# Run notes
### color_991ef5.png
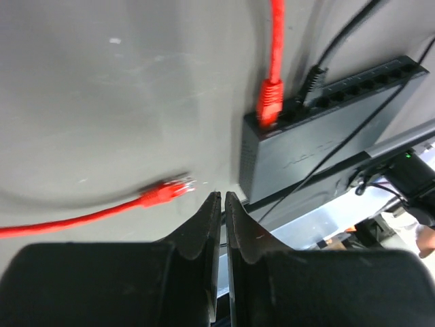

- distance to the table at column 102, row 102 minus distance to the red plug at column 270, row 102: -37 mm
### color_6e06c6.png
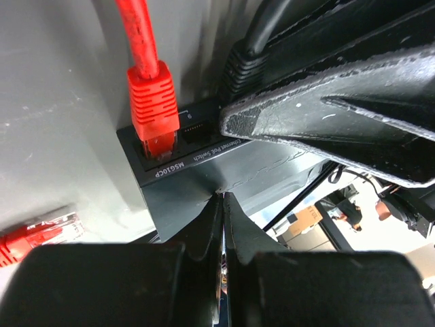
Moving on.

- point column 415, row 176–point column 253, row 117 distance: 65 mm
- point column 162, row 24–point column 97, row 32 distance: 17 mm
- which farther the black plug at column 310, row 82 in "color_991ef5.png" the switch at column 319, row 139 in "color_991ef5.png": the switch
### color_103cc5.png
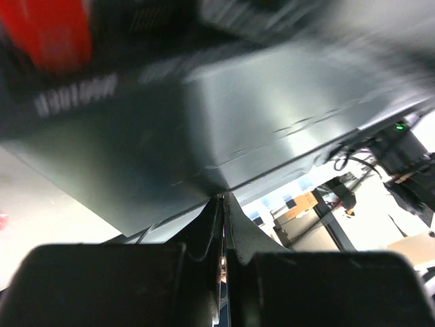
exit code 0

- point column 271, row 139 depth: 127 mm
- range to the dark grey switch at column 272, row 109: 100 mm
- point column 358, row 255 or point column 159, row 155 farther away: point column 159, row 155
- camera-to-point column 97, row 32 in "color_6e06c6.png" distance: 64 mm
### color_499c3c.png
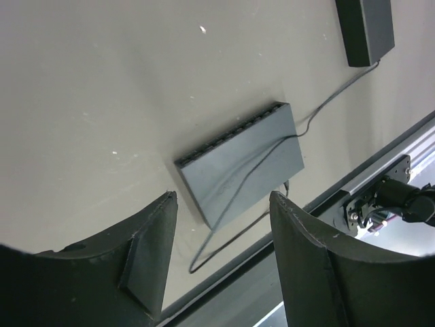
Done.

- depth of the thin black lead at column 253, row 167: 332 mm
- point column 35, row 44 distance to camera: 214 mm
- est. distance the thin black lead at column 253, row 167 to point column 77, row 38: 225 mm
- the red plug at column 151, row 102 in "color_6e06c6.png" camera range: 74 mm
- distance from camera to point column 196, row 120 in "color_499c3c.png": 302 mm
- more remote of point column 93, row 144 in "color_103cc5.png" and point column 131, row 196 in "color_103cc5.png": point column 131, row 196 in "color_103cc5.png"
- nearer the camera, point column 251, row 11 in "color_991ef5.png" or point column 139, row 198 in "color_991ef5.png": point column 251, row 11 in "color_991ef5.png"
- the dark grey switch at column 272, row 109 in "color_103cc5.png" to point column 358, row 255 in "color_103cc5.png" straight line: 75 mm
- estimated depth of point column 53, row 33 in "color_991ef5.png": 99 mm
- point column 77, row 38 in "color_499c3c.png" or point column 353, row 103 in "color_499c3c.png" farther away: point column 353, row 103 in "color_499c3c.png"
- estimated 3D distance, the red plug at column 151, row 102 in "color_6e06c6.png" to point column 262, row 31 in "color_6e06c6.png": 38 mm
